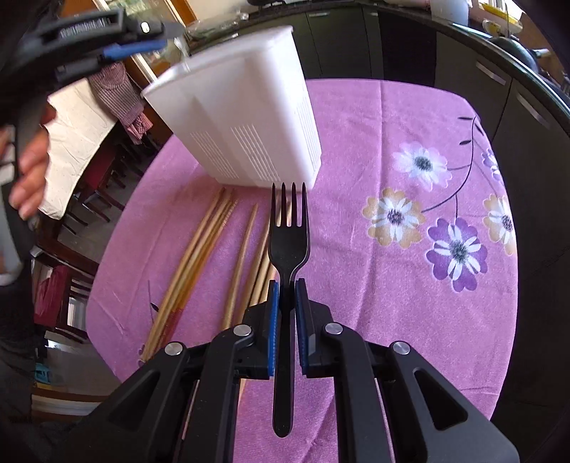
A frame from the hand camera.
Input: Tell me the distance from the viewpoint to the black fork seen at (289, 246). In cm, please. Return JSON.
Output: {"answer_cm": 13}
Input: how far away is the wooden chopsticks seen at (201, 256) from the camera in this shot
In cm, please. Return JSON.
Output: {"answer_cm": 23}
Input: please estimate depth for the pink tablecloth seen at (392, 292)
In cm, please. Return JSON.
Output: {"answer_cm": 16}
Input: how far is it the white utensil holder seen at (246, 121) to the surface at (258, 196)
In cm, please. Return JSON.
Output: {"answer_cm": 10}
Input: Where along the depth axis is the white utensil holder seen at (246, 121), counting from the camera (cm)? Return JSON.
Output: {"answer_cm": 15}
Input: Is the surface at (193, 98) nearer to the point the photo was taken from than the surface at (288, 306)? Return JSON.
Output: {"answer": false}
